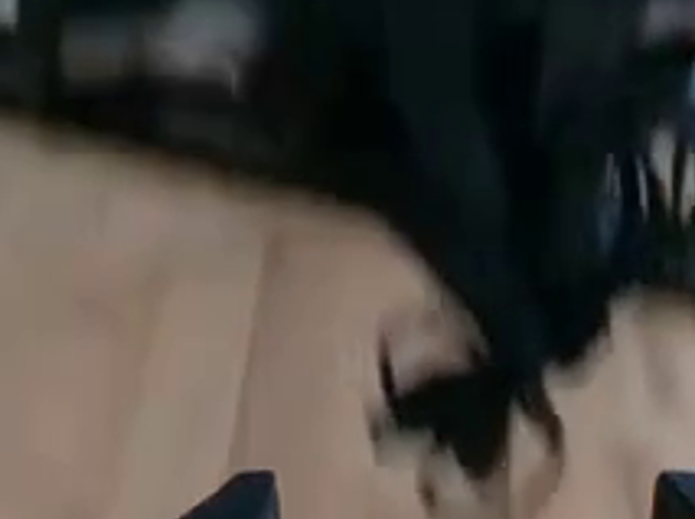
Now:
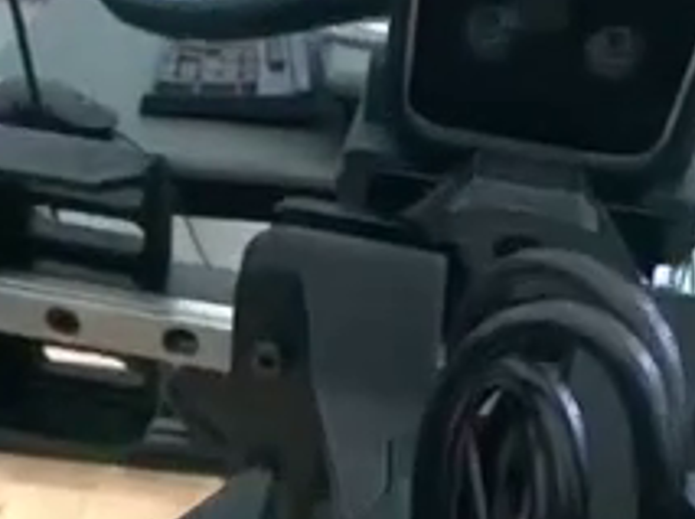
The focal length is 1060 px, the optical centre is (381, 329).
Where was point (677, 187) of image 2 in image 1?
moved
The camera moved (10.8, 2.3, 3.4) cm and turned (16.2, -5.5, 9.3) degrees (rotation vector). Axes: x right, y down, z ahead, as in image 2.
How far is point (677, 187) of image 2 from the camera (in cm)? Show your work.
Same point in image 1: it moved, so can't triangulate
Estimated depth ~ 16.9 cm
